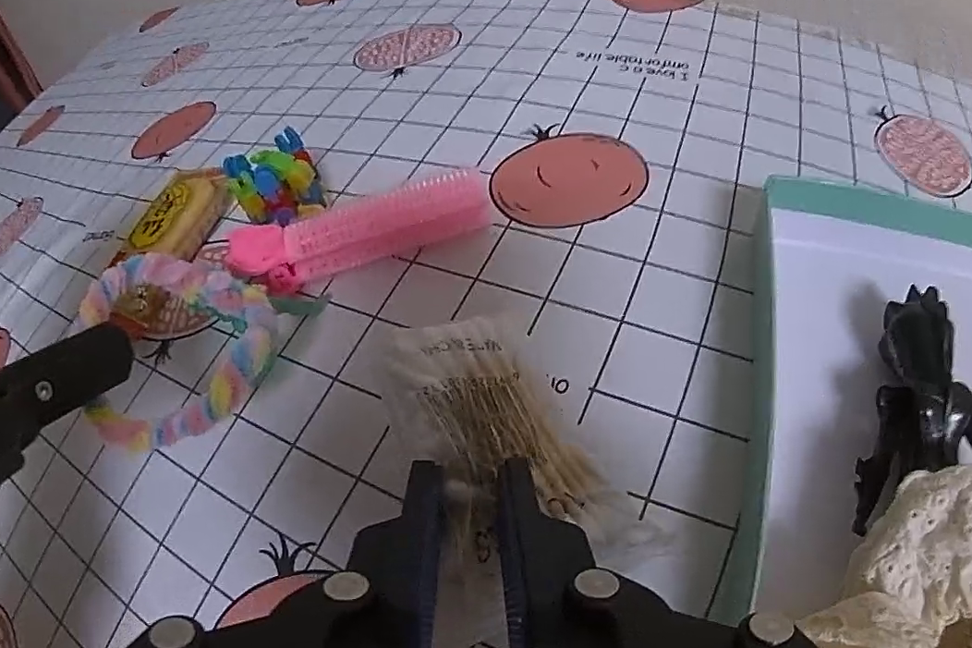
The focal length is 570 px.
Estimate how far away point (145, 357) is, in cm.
23.4
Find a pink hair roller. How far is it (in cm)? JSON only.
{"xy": [403, 220], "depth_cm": 21.8}
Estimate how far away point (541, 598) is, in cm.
7.6
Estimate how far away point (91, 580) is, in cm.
17.5
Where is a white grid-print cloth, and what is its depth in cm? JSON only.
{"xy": [100, 541], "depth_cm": 18.4}
